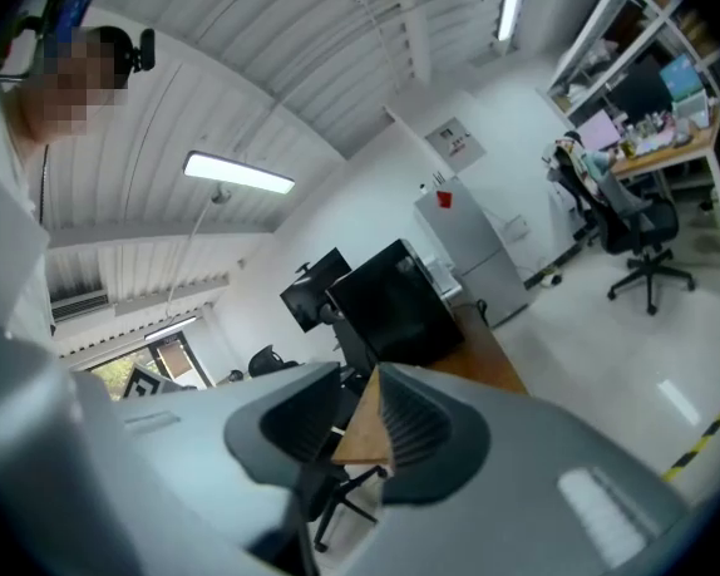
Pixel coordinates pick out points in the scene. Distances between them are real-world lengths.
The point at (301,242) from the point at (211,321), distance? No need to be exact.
3.6 metres
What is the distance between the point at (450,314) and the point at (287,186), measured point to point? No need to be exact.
2.1 metres
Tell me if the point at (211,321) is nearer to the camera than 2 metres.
Nope
